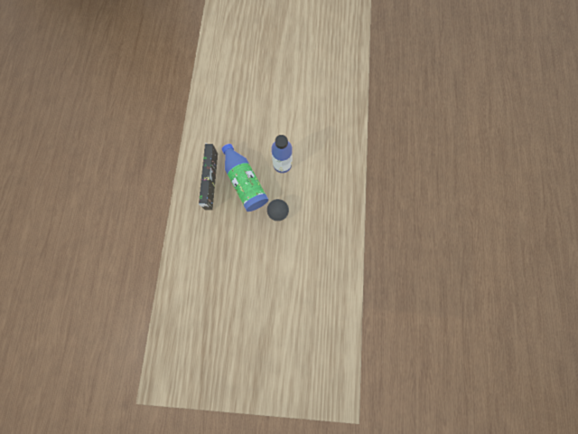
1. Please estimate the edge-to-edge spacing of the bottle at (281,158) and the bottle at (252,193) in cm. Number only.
5.6
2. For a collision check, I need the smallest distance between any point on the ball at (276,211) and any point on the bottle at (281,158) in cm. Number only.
8.2
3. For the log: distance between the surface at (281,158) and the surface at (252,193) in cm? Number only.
10.9
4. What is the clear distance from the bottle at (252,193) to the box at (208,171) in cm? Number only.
1.7
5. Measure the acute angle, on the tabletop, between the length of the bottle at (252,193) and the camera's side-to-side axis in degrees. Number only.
62
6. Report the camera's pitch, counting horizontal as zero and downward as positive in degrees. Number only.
77
